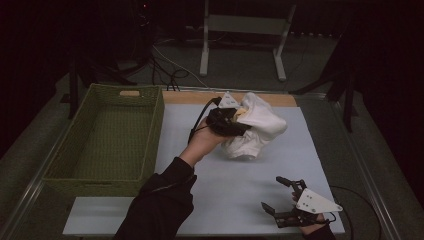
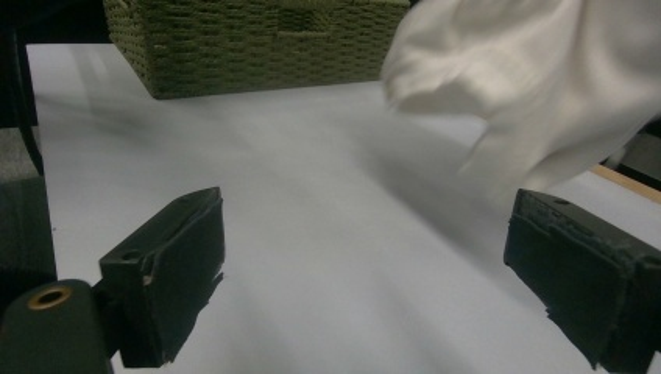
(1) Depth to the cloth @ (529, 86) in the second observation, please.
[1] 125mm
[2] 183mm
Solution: [2]
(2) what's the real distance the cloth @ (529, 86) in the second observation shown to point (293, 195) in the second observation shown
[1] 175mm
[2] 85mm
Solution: [1]
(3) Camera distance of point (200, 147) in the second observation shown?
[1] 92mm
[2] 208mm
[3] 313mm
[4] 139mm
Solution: [3]
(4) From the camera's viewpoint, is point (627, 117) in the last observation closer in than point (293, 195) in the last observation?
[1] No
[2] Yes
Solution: [2]
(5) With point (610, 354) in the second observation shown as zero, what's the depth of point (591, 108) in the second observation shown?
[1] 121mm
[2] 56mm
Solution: [1]
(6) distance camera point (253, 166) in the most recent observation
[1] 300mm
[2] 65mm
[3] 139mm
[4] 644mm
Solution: [1]
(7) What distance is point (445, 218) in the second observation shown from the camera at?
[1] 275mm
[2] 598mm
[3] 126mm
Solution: [1]
